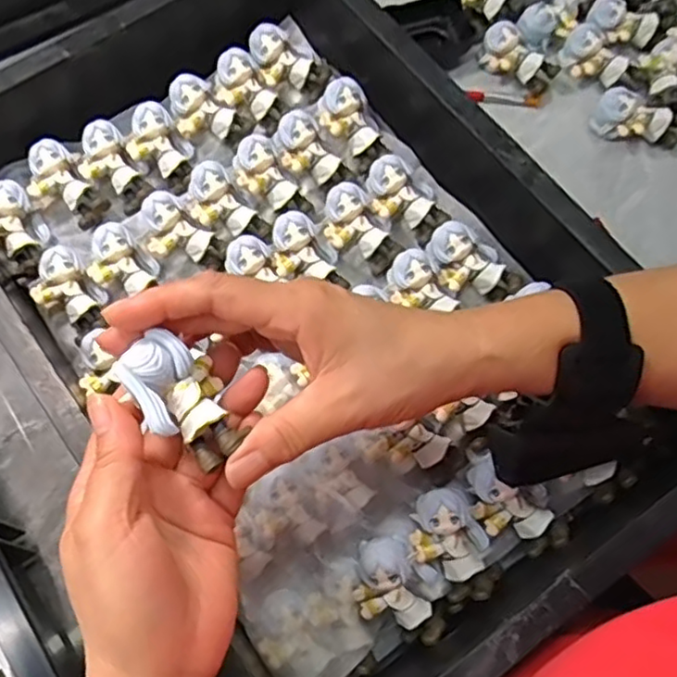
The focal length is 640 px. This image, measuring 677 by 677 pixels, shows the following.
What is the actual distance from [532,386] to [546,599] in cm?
10.0

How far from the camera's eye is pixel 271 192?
1.431ft

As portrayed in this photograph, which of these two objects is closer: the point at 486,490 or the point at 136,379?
the point at 136,379

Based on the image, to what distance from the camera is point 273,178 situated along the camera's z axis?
432 millimetres

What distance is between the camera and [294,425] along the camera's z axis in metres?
0.25

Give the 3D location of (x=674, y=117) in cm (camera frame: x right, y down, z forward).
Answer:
(23.1, -15.0, 49.0)

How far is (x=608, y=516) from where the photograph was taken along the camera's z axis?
0.36 metres

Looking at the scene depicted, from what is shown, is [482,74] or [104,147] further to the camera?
[482,74]

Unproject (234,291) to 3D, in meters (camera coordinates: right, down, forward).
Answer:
(-0.041, -0.018, 0.253)

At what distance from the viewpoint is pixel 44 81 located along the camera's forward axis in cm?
42.9

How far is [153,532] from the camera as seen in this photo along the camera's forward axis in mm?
225

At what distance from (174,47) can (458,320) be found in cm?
31.9

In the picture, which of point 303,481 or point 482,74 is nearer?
point 303,481

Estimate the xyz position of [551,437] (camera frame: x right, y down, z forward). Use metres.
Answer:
(0.101, 0.049, 0.313)

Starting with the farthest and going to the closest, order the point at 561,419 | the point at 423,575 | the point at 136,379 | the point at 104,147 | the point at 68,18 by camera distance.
1. the point at 68,18
2. the point at 104,147
3. the point at 423,575
4. the point at 561,419
5. the point at 136,379

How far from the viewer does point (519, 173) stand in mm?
398

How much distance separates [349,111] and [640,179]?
0.22 m

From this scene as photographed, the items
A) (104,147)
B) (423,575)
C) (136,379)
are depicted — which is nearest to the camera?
(136,379)

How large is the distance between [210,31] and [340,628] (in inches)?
16.21

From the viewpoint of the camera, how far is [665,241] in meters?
0.48

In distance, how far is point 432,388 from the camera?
0.27 metres

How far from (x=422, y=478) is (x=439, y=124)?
22.8 centimetres

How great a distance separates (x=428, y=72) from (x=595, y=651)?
1.104 feet
